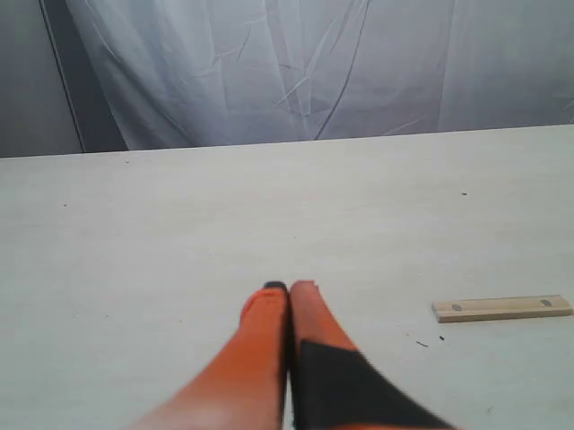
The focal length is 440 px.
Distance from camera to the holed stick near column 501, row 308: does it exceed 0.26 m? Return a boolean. True
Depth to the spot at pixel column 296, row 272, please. 0.420 m.
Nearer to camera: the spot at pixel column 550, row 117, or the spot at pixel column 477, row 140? The spot at pixel column 477, row 140.
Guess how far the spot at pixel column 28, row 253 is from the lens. 0.460 m.
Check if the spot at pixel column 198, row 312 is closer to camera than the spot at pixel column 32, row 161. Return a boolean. True
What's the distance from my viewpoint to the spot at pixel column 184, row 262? 0.439 m.
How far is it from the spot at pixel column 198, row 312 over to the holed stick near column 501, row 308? 0.255 m.
